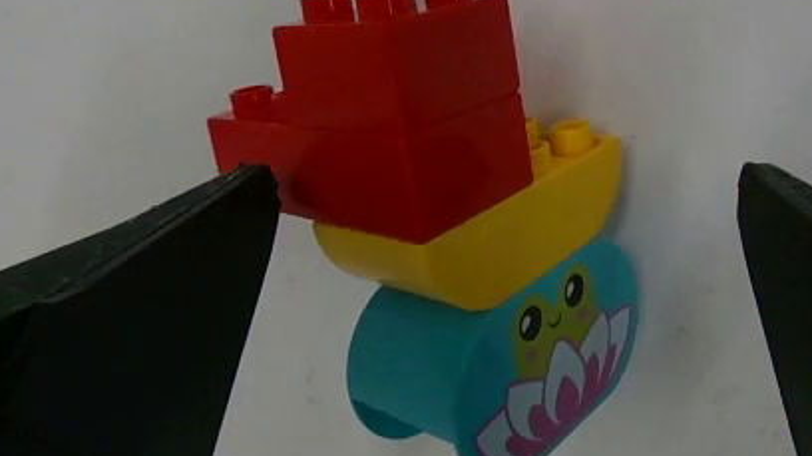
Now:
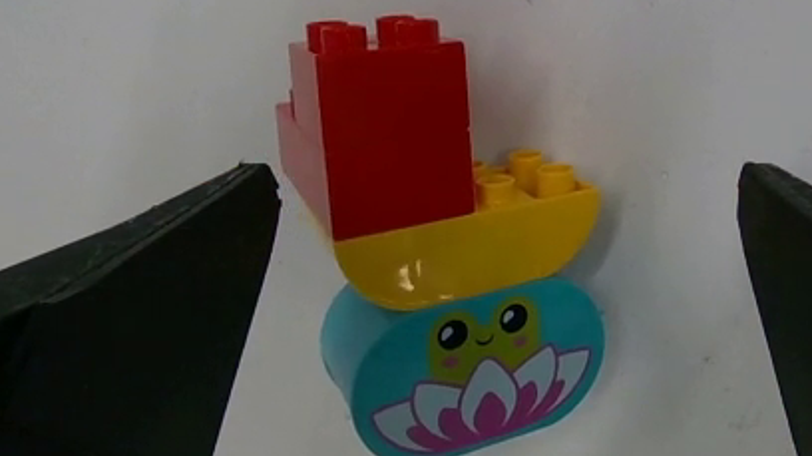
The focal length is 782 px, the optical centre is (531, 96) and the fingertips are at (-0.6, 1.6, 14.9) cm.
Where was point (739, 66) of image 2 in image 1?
[713, 21]
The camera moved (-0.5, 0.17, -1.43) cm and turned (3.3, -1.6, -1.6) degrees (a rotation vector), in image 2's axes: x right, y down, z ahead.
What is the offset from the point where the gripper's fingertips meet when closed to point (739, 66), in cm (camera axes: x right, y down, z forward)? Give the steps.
Same point in image 1: (713, 21)
Lens distortion: small
Corrected for the turn = (713, 21) rotated by (-3.3, 1.6, 1.6) degrees = (737, 71)
Shift in y = 71 - 66 = 5 px, too small to triangulate
Depth by eye ≈ 18.9 cm
Right of the camera = (x - centre x) × depth / focal length = (739 - 531) × 18.9 / 782 = 5.0 cm
Down from the camera = (y - centre y) × depth / focal length = (66 - 96) × 18.9 / 782 = -0.7 cm
Offset = (right, down, depth) - fingertips = (5.0, -0.7, 18.9) - (-0.6, 1.6, 14.9) = (5.6, -2.3, 4.0) cm
Would the fingertips close on that exact spot? no
